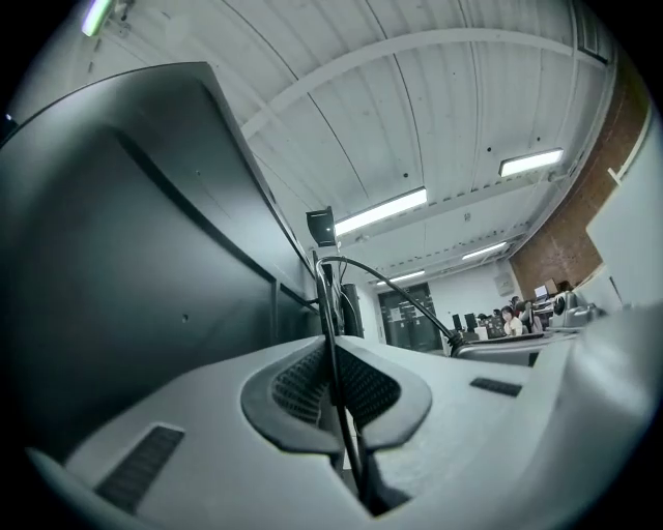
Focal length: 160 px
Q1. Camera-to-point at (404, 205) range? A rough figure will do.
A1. 1449 mm

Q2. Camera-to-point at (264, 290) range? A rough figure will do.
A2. 199 mm

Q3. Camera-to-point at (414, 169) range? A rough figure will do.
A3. 1497 mm

